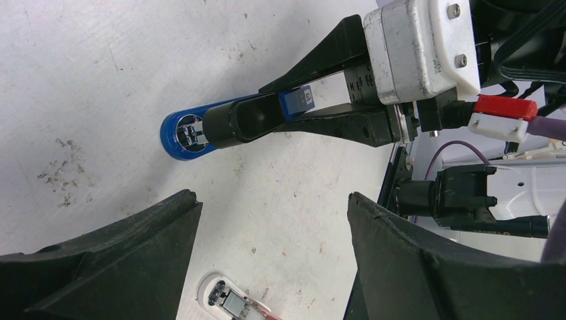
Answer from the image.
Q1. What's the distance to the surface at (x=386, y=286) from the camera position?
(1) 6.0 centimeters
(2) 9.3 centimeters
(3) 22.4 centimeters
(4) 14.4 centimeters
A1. (2)

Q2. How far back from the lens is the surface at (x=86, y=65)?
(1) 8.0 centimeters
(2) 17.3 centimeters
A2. (2)

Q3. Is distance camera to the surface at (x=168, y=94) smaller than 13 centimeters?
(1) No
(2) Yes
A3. (1)

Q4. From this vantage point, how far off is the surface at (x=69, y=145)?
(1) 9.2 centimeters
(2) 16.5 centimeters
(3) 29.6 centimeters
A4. (2)

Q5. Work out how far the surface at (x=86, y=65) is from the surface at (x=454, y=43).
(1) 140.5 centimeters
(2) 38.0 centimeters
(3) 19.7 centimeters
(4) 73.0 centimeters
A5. (3)

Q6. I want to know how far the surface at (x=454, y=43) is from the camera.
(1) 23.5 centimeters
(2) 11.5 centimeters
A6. (2)

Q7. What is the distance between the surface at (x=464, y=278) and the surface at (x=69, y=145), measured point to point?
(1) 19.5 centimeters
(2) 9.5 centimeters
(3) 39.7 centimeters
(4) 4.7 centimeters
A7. (1)

